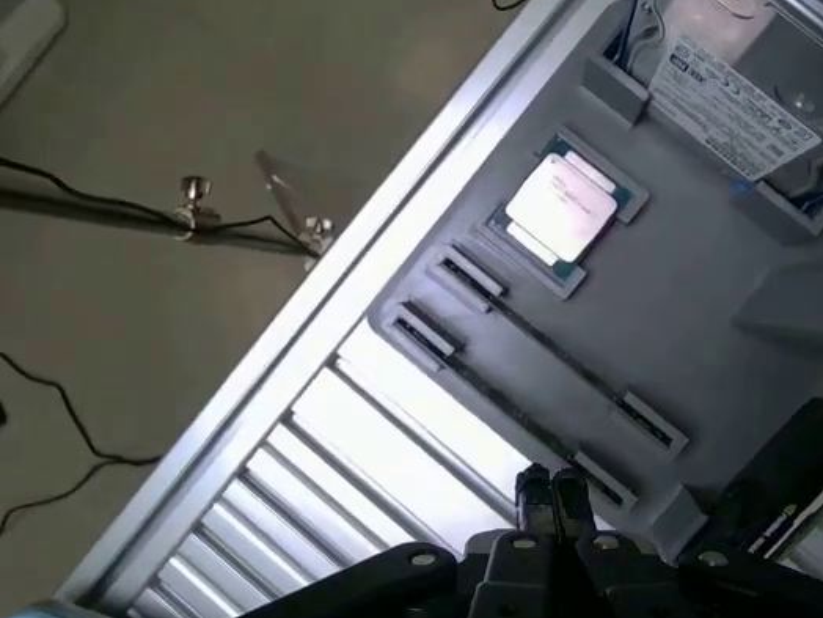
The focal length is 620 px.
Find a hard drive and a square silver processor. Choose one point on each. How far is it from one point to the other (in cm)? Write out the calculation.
Hard drive: at (756, 63), depth ≈ 19.3 cm
Square silver processor: at (559, 205), depth ≈ 29.2 cm
Difference in the image plane ≈ 5.8 cm
Depth difference = 29.2 - 19.3 = 9.9 cm
Straight-line distance = sqrt(difference in the image plane^2 + depth difference^2) = sqrt(5.8^2 + 9.9^2) = 11.5 cm
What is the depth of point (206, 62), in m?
1.200
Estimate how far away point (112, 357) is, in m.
1.228
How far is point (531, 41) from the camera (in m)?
0.312
